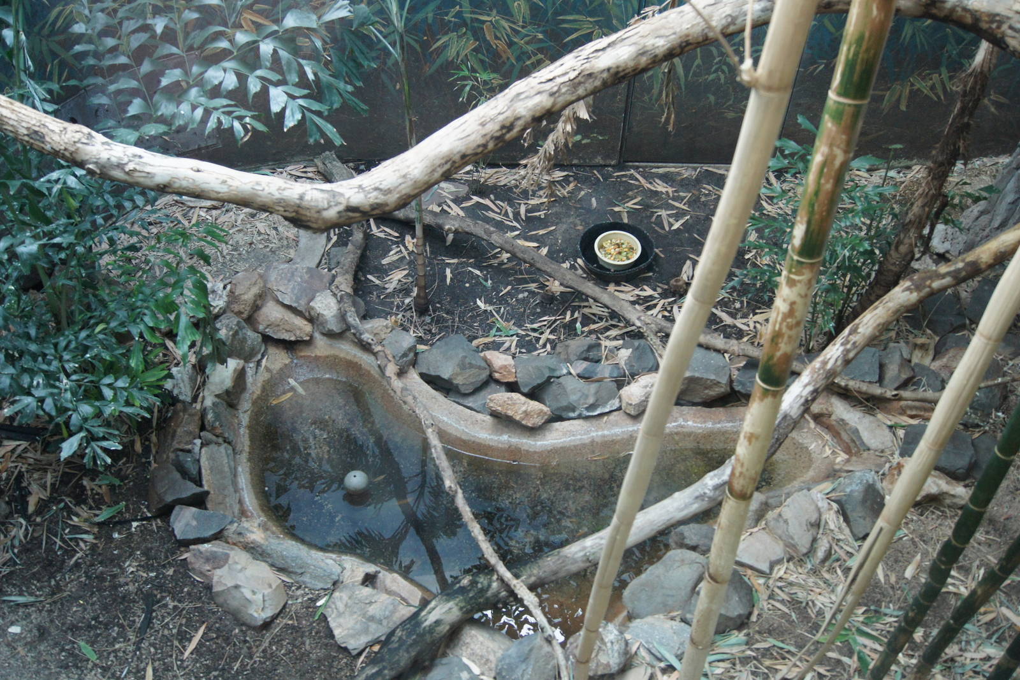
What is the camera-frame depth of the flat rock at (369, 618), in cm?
252.0
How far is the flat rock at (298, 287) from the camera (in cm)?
300.7
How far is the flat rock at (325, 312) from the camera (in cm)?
319.9
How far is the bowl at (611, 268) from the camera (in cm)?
325.4
